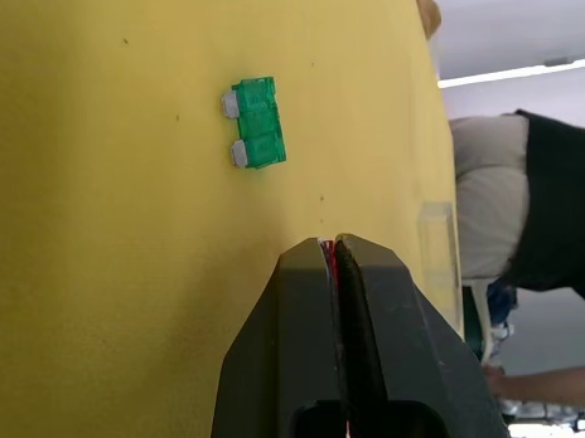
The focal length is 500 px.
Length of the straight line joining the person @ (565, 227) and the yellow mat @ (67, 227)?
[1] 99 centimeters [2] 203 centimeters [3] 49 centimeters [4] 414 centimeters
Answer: [1]
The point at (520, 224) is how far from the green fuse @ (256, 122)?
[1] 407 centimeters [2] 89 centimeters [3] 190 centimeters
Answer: [2]
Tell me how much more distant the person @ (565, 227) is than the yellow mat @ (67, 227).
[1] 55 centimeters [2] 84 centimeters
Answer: [2]
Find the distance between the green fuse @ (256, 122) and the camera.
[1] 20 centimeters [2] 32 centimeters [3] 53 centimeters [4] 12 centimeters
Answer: [4]
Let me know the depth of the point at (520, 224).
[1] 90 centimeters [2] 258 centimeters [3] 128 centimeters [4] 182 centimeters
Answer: [1]
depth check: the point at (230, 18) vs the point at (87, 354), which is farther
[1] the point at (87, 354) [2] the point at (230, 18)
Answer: [2]
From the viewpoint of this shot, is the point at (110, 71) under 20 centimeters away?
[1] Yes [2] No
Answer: [1]
